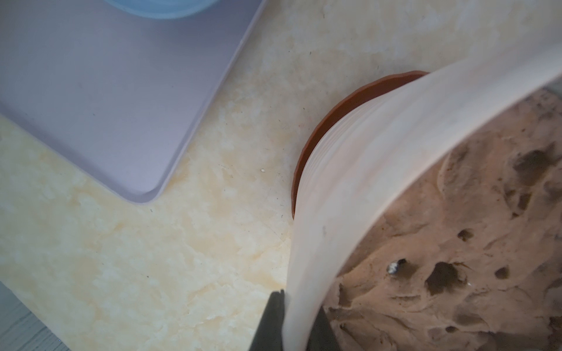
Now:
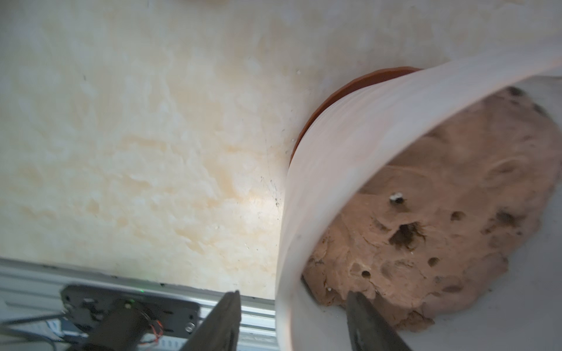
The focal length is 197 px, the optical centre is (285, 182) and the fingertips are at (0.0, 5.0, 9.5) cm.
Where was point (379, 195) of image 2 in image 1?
[377, 283]
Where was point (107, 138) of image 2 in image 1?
[179, 303]
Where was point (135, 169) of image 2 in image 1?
[207, 312]
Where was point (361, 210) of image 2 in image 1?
[379, 299]
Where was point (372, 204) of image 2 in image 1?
[381, 291]
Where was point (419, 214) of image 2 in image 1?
[429, 262]
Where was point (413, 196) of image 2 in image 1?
[407, 256]
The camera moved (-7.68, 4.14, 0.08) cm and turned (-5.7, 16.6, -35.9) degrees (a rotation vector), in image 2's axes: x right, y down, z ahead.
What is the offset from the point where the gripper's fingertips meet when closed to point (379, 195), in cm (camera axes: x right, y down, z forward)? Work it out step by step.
Same point in image 1: (377, 283)
Lens distortion: small
With the camera's turn undone = (377, 283) rotated by (5.7, -16.6, 35.9) degrees = (253, 272)
Shift in x = 253 − 379 = -126 px
Pixels from centre = 253 − 285 = -32 px
Depth = (focal length × move right − pixels from centre × move ahead) ÷ shift = (197 × (-7.68) − (-32) × 0.08) ÷ (-126) = (-1512.96 − (-2.56)) ÷ (-126) = -1510.4 ÷ (-126) = 12.0 cm
Right of the camera = (x − centre x) × depth ÷ focal length = (379 − 285) × 12.0 ÷ 197 = 5.7 cm
Down from the camera = (y − centre y) × depth ÷ focal length = (195 − 182) × 12.0 ÷ 197 = 0.8 cm
Offset = (right, down, depth) − fingertips = (5.7, 0.8, 12.0) − (0.0, 5.0, 9.5) = (5.7, -4.2, 2.5) cm
If I closed now, would that point be between the fingertips? no
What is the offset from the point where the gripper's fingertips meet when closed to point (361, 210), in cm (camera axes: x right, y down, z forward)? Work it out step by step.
Same point in image 1: (379, 299)
Lens distortion: small
With the camera's turn undone = (379, 299) rotated by (5.7, -16.6, 35.9) degrees = (246, 284)
Shift in x = 246 − 361 = -115 px
Pixels from centre = 246 − 285 = -39 px
Depth = (focal length × move right − pixels from centre × move ahead) ÷ shift = (197 × (-7.68) − (-39) × 0.08) ÷ (-115) = (-1512.96 − (-3.12)) ÷ (-115) = -1509.84 ÷ (-115) = 13.1 cm
Right of the camera ≈ 5.0 cm
Down from the camera ≈ 1.7 cm
Offset = (right, down, depth) − fingertips = (5.0, 1.7, 13.1) − (0.0, 5.0, 9.5) = (5.0, -3.3, 3.6) cm
If I closed now, would that point be between the fingertips? no
